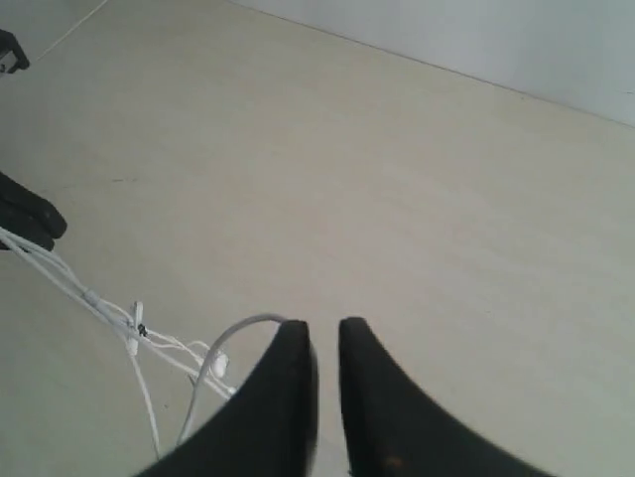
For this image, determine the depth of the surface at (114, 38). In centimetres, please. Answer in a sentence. The surface at (114, 38) appears at a camera distance of 85.9 cm.
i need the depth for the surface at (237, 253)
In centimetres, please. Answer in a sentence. In this image, the depth of the surface at (237, 253) is roughly 56.8 cm.
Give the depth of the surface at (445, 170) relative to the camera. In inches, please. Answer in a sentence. The z-distance from the camera to the surface at (445, 170) is 22.3 in.
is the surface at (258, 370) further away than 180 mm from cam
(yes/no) No
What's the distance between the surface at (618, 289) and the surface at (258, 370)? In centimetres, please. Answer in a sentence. A straight line from the surface at (618, 289) to the surface at (258, 370) would be 46.6 cm long.
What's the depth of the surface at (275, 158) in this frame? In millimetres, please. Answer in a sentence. In camera coordinates, the surface at (275, 158) has a depth of 635 mm.
